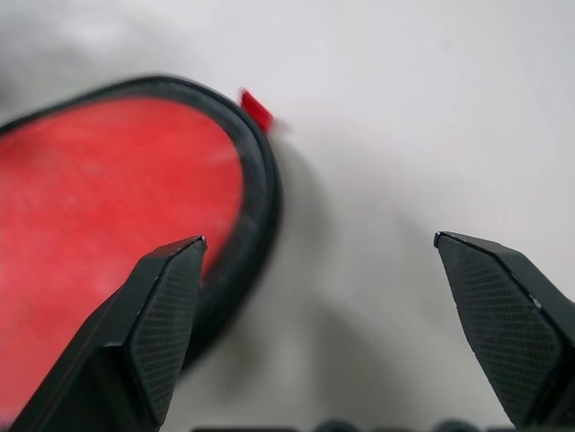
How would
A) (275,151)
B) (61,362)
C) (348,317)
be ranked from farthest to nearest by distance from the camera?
1. (275,151)
2. (348,317)
3. (61,362)

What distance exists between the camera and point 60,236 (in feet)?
0.504

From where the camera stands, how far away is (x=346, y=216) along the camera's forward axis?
0.162 meters

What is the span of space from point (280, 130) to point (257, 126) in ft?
0.074

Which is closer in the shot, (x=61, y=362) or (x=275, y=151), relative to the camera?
(x=61, y=362)

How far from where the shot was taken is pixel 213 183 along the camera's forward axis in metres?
0.157

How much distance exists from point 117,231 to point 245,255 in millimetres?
59

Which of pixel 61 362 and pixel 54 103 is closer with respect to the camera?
pixel 61 362

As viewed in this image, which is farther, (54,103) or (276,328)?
(54,103)

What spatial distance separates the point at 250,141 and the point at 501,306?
125 millimetres

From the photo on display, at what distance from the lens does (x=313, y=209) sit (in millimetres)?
167

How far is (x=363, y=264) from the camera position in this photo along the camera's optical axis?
0.147 m

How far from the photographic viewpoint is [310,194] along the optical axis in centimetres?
17.2

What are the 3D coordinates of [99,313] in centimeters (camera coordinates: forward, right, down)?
(6.4, -3.4, 1.8)

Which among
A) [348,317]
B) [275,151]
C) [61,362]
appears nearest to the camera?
[61,362]

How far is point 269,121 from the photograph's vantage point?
0.635 feet

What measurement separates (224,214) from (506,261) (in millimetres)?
104

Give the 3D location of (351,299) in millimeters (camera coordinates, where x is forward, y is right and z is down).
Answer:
(140, 27, 33)

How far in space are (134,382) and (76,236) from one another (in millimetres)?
113

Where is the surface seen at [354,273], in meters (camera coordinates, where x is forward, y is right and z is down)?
(0.146, 0.029, 0.023)

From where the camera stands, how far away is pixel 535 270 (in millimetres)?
71

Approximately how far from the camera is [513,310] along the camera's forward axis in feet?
0.224
